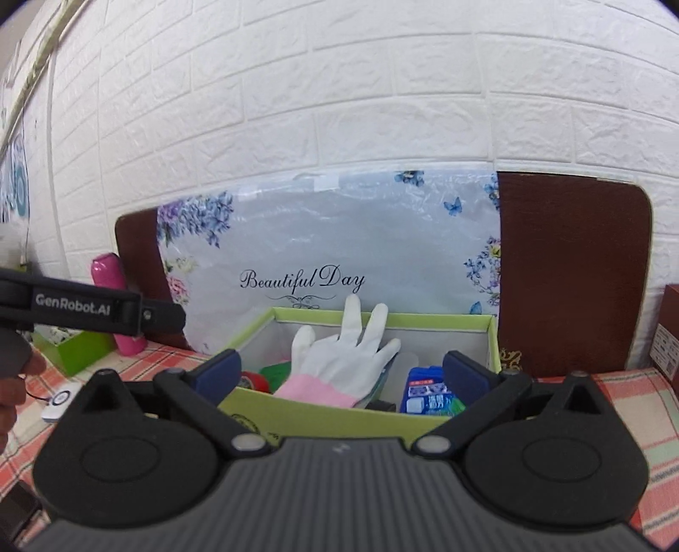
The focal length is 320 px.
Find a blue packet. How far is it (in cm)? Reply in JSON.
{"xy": [427, 395], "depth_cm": 22.3}
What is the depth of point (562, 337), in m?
0.304
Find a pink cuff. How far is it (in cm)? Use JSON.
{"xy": [302, 388], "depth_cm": 28.0}
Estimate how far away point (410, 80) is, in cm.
29.7
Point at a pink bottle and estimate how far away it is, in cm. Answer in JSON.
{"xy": [107, 273], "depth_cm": 45.2}
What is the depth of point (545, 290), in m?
0.298
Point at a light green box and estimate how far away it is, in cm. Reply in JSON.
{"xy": [427, 336], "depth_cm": 34.3}
